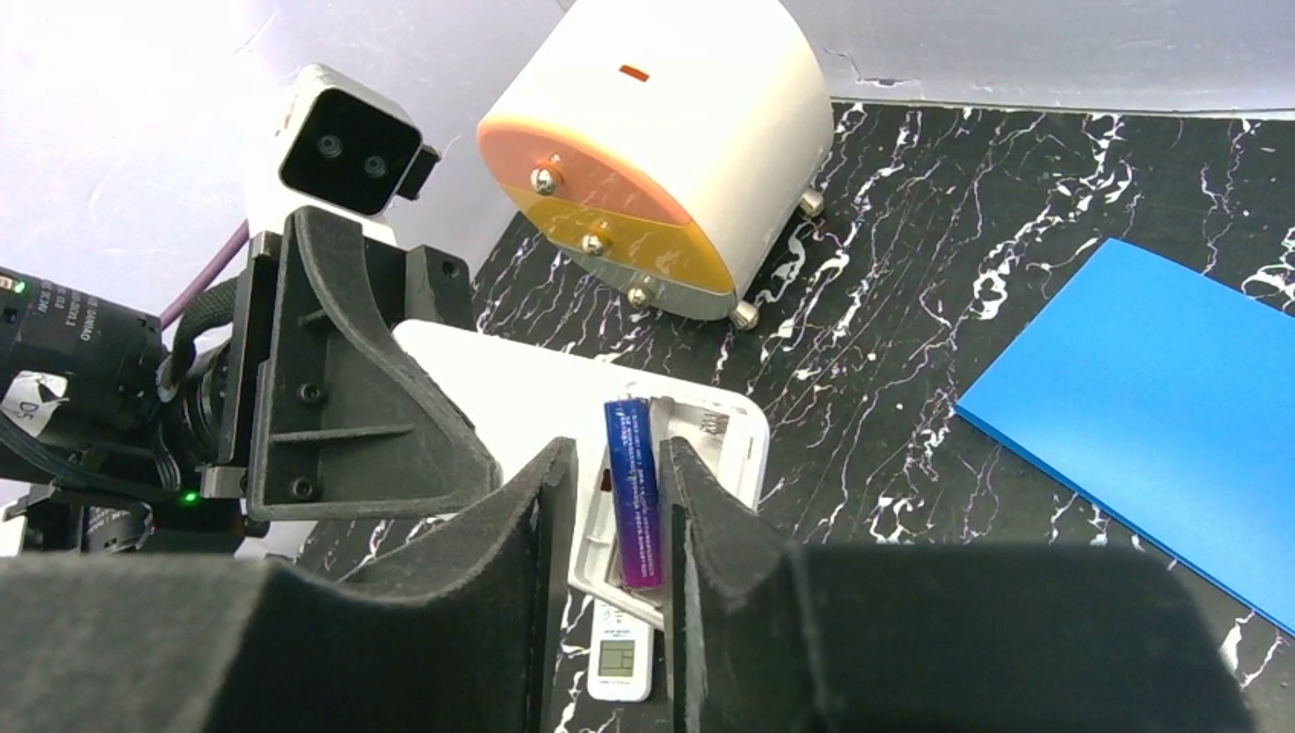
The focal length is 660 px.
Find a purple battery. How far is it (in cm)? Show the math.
Position in the image: (637, 504)
Edge pixels: (626, 398), (645, 588)
Apparent span = sqrt((645 - 626)^2 + (588 - 398)^2) = 191 px
Real span ≈ 4.1 cm
Depth = focal length * real span / apparent span = 660 * 4.1 / 191 = 14.2 cm
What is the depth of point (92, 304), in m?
0.239
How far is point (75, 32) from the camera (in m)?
0.512
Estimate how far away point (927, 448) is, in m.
0.472
